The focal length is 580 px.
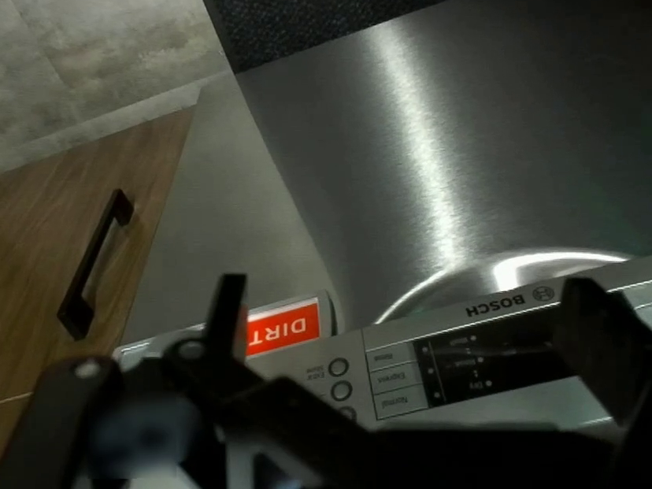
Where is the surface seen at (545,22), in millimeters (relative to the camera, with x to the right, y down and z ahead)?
(264, -269, 712)

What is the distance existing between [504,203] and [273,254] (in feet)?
0.628

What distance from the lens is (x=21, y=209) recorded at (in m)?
0.827

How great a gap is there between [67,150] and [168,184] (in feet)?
1.525

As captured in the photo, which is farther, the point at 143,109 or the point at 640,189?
the point at 143,109

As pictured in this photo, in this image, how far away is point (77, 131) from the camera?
105.2 centimetres

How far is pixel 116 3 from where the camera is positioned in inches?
36.52

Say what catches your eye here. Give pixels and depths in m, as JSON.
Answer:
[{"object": "control panel", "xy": [493, 364], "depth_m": 0.331}, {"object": "dishwasher", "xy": [493, 171], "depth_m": 0.495}]

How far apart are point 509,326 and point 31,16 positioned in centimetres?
93.8

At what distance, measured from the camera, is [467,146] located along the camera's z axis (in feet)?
1.772

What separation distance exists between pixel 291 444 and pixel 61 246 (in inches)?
26.95

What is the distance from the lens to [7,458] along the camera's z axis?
0.083 metres

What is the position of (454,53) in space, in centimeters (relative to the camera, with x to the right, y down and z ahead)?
(15.9, -23.7, 72.3)

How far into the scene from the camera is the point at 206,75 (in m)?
1.007

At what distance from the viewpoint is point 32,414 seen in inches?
3.61

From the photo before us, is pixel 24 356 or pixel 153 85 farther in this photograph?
pixel 153 85

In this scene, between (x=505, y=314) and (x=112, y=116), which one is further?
(x=112, y=116)

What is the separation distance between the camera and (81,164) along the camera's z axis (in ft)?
2.935
